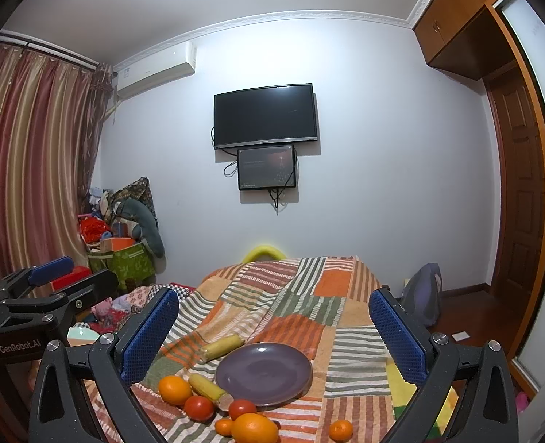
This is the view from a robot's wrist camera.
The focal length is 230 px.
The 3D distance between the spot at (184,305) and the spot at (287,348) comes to 13.8 inches.
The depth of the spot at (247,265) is 35.2 inches.
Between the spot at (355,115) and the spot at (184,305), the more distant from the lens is the spot at (355,115).
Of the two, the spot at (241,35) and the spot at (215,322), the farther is the spot at (241,35).
